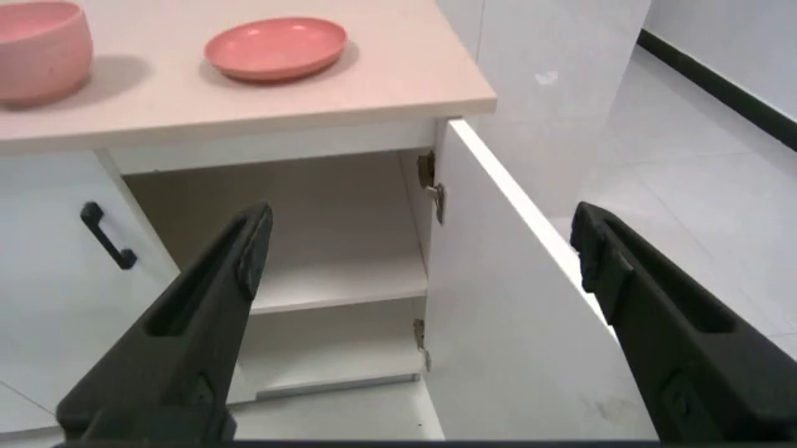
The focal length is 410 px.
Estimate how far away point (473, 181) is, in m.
0.40
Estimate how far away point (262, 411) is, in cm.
92.1
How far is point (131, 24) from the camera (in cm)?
60.0
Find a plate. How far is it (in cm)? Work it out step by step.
Position in the image: (275, 47)
Opposite edges: (204, 51), (344, 51)
Size in pixels = 344 - 204 = 140 px
Physical size ≈ 16.7 cm
Depth = focal length × physical size / size in pixels = 410 × 16.7 / 140 = 48.9 cm
